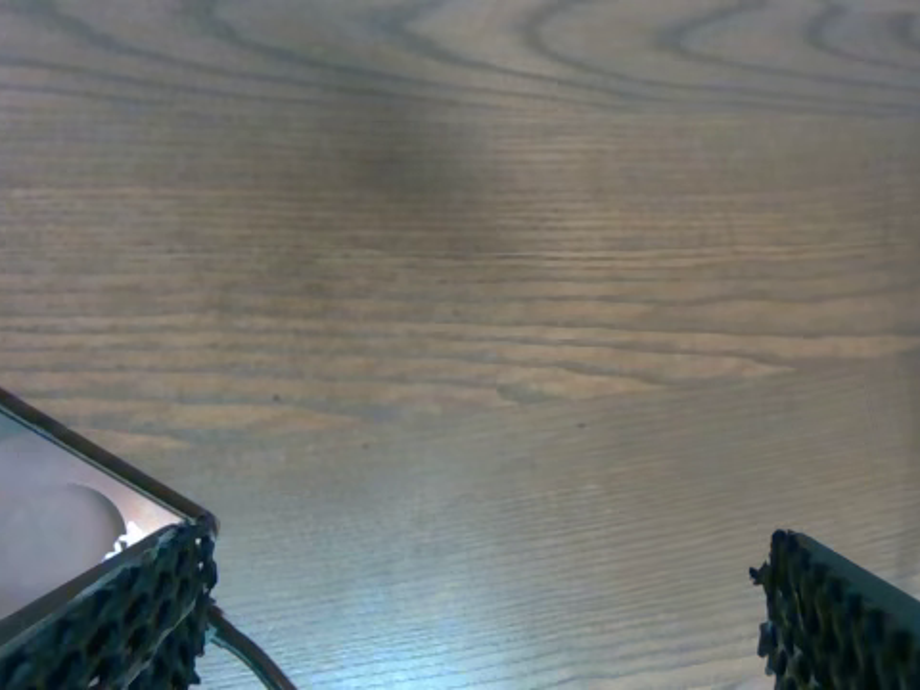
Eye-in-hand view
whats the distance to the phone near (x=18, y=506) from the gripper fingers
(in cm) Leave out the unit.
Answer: 29.5
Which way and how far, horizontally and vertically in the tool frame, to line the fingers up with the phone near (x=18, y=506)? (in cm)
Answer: 22.3 to the left / 12.0 down
